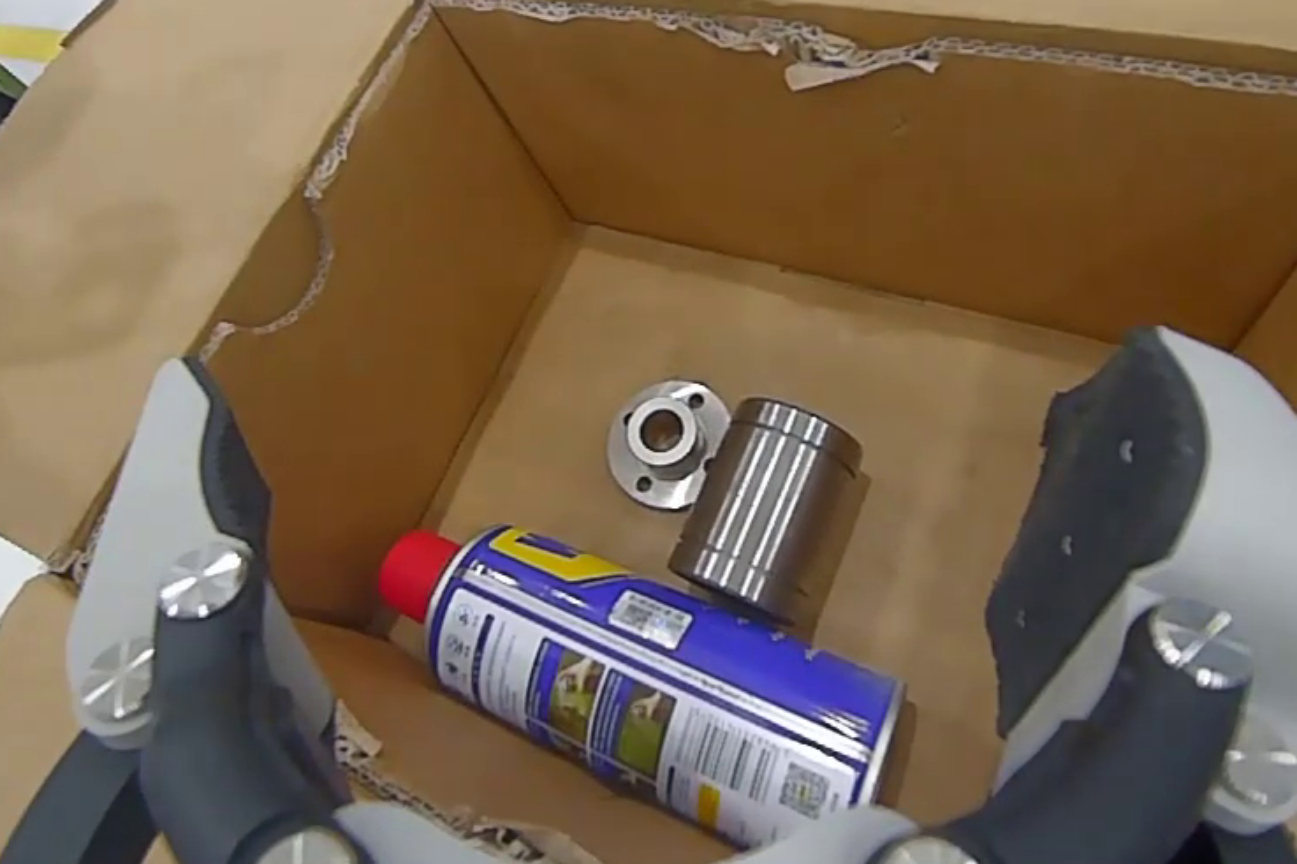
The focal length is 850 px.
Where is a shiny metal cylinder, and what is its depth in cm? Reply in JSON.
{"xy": [766, 530], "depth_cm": 29.1}
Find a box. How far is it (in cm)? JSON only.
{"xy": [861, 41], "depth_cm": 24.2}
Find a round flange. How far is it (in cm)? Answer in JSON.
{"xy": [664, 440], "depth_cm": 36.1}
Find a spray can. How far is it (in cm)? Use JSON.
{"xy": [720, 718], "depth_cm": 25.3}
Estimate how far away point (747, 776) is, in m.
0.245
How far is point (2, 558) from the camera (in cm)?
45.8
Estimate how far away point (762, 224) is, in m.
0.355
